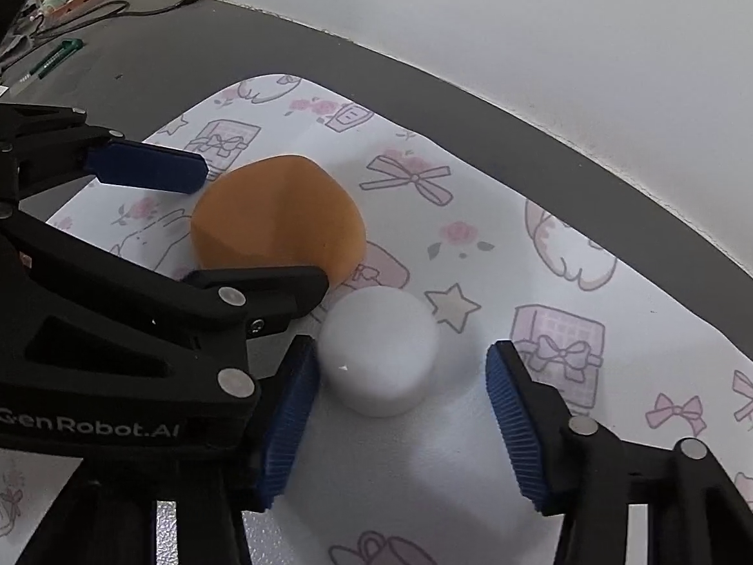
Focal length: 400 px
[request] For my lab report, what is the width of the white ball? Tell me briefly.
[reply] 34 millimetres wide.
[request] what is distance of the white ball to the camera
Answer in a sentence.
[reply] It's roughly 110 millimetres from the lens.
